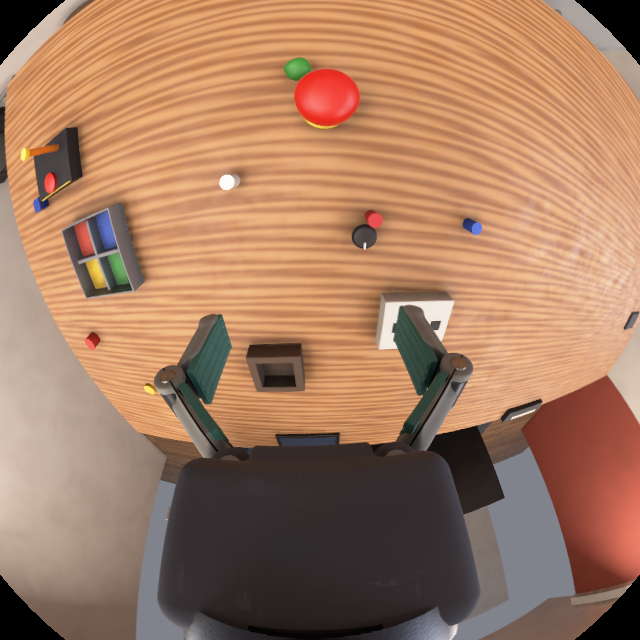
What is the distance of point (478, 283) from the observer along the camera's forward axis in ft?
1.01

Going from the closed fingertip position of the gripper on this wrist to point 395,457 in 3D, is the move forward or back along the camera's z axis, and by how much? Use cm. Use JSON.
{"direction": "back", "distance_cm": 8.4}

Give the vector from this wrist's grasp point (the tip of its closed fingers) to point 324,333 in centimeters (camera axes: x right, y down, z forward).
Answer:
(1.1, 1.6, 21.6)

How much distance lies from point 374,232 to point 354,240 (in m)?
0.02

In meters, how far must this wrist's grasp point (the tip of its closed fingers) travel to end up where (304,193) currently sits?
0.17

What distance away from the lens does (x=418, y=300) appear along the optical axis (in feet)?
0.97

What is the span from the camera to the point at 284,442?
535mm

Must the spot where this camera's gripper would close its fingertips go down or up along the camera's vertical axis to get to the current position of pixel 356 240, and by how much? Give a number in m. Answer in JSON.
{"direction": "up", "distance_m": 0.089}

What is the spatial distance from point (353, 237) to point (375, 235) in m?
0.02

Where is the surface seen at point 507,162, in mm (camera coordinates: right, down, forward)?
(239, -200, 203)

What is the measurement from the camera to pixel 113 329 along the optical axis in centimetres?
33.7

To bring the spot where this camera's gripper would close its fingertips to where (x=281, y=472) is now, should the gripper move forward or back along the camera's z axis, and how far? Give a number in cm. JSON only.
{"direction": "back", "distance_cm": 8.8}

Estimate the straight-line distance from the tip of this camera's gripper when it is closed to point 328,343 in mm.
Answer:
231

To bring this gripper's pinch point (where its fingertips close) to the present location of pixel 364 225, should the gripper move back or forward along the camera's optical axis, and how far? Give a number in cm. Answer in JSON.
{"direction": "forward", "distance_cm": 11.0}

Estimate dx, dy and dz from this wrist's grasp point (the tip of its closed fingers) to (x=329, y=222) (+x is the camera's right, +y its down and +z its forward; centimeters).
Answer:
(1.6, -11.2, 12.4)

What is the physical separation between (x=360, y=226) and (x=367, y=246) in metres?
0.02

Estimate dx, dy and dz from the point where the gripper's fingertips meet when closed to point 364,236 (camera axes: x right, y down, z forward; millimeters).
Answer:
(53, -93, 115)

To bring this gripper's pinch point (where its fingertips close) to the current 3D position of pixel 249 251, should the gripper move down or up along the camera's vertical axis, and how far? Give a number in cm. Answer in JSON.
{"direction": "up", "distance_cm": 8.5}

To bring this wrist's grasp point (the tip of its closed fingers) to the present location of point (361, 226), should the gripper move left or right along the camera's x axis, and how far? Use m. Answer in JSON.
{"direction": "right", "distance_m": 0.049}

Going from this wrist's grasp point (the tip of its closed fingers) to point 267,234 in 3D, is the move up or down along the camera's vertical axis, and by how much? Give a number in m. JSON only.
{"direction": "up", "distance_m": 0.101}
